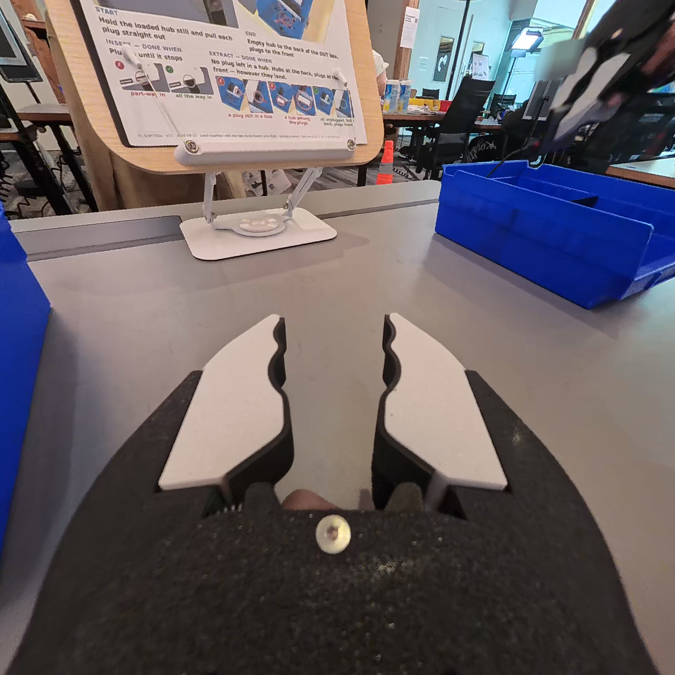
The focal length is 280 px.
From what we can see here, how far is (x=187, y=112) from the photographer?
289 mm

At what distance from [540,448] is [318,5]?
507mm

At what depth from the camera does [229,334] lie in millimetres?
275

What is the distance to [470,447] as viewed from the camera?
68mm

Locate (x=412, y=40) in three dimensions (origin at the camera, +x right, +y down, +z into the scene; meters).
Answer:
(1.196, -4.735, 4.511)

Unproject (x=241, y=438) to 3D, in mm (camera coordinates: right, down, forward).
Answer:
(-24, 25, 70)

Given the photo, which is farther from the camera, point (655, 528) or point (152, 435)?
point (655, 528)

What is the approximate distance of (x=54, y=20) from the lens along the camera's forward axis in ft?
0.786

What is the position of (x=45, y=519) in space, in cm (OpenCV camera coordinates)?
(-15.8, 9.8, 15.4)

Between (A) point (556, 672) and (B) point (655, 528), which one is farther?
(B) point (655, 528)

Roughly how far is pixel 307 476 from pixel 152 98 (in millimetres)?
370

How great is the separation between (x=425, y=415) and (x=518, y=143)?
384.5 centimetres

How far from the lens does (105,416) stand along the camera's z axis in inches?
7.94

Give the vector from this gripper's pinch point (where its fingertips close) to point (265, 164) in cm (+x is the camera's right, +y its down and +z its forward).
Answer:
(-8.4, -19.5, 19.1)

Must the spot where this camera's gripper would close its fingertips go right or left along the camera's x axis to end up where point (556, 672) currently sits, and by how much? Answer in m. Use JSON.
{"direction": "right", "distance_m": 0.029}

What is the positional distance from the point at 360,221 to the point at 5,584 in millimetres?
559

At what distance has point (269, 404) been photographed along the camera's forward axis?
7.9 cm

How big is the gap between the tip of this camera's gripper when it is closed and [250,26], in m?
0.376

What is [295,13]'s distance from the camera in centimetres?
32.7

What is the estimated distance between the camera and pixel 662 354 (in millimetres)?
282

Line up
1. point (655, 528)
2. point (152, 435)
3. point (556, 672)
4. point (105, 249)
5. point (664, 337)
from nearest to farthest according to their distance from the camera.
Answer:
point (556, 672), point (152, 435), point (655, 528), point (664, 337), point (105, 249)

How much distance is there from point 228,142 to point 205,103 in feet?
0.163

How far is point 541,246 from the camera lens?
354mm

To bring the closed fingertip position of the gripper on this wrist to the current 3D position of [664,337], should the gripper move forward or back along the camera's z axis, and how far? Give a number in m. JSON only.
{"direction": "forward", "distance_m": 0.161}

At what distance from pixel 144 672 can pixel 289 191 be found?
145.96 inches

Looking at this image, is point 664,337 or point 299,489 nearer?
point 299,489

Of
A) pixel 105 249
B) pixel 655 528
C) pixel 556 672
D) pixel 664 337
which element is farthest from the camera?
pixel 105 249
